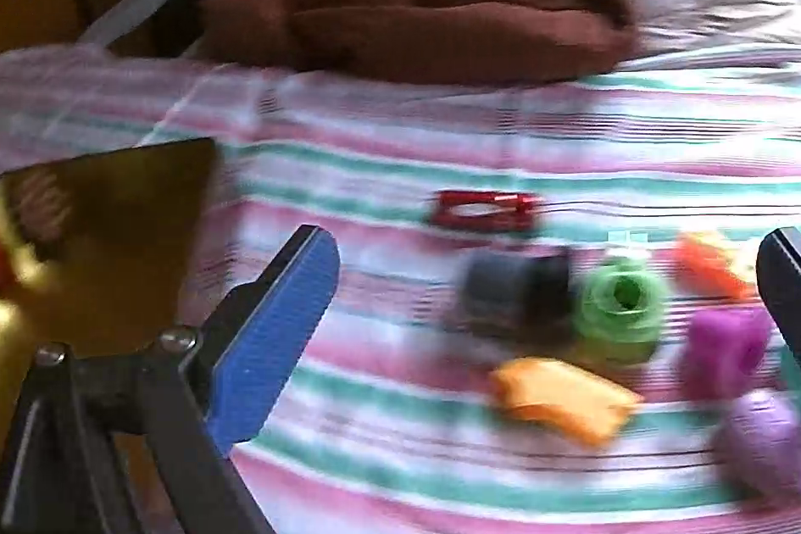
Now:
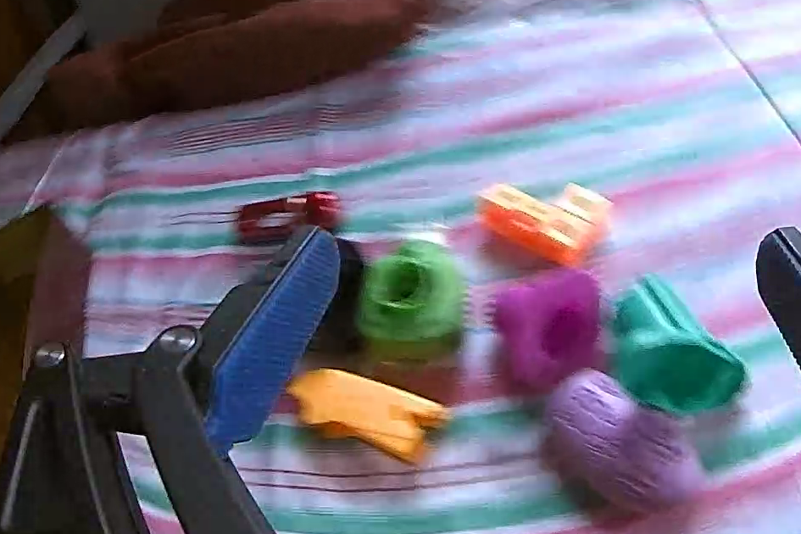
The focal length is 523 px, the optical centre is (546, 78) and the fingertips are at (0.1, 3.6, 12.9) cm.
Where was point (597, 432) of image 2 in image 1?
[764, 437]
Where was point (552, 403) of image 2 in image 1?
[732, 410]
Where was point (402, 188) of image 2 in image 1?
[600, 205]
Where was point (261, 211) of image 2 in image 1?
[459, 199]
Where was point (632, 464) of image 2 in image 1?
[787, 465]
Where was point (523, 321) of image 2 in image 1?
[735, 338]
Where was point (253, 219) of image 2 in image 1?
[449, 205]
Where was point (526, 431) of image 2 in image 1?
[702, 431]
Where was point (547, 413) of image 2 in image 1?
[726, 417]
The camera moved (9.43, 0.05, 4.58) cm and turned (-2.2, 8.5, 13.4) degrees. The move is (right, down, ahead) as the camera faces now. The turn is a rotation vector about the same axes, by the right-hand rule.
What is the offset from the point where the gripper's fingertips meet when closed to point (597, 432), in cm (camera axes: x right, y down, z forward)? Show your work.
Same point in image 1: (764, 437)
Lens distortion: too large to triangulate
Depth ≈ 17.0 cm
Right of the camera ≈ 2.0 cm
Down from the camera ≈ 13.9 cm
Offset = (right, down, depth) − fingertips = (2.0, 13.9, 17.0) − (0.1, 3.6, 12.9) = (1.9, 10.3, 4.1) cm
Would closing now pinch that exact spot? no
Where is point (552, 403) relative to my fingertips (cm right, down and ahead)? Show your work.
Same point in image 1: (732, 410)
Lens distortion: too large to triangulate
Depth ≈ 18.7 cm
Right of the camera ≈ 0.2 cm
Down from the camera ≈ 13.5 cm
Offset = (right, down, depth) − fingertips = (0.2, 13.5, 18.7) − (0.1, 3.6, 12.9) = (0.1, 9.9, 5.8) cm
Would closing now pinch that exact spot? no
